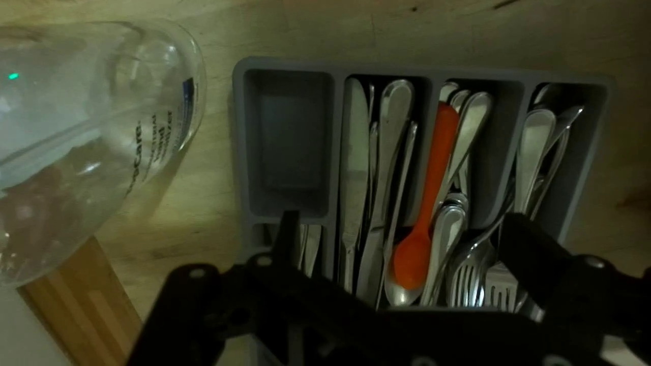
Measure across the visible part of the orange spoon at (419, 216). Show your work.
True size ≈ 15.9 cm
Edge pixels: (405, 288), (444, 103)
Size in pixels = √((444 - 405)² + (288 - 103)²) = 189 px
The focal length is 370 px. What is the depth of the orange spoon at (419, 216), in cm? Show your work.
Depth = focal length · true size / size in pixels = 370 · 15.9 / 189 = 31.1 cm
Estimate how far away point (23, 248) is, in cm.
12.6
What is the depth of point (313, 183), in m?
0.316
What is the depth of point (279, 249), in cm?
12.4
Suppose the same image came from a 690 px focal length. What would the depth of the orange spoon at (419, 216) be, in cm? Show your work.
Depth = focal length · true size / size in pixels = 690 · 15.9 / 189 = 58.0 cm
